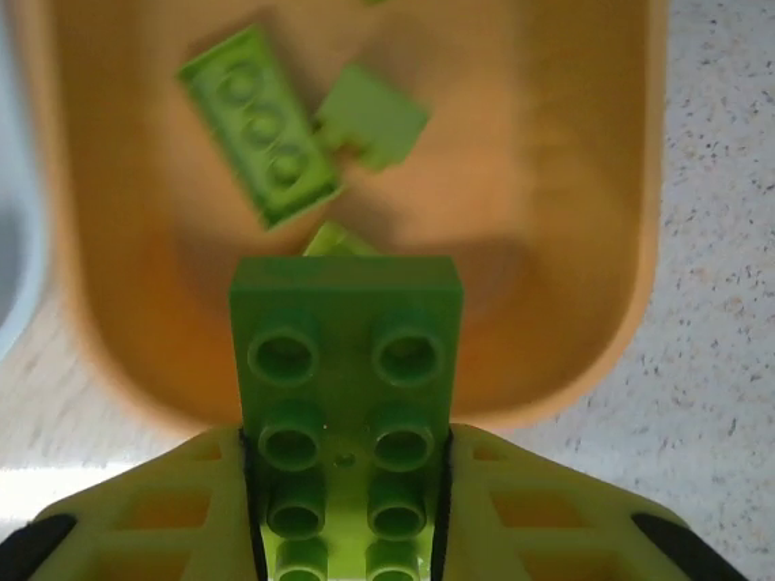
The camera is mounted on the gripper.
- Ranking the objects by how close they appear to the image's bottom edge, closest first, does the lime-green lego near <241, 91> rank above the green brick near <332, 241>?
- no
- In a NumPy image array indexed as img[row, col] with row 0 at the top, is the row index of the lime-green lego near <241, 91> larger than that of the green brick near <332, 241>?
- no
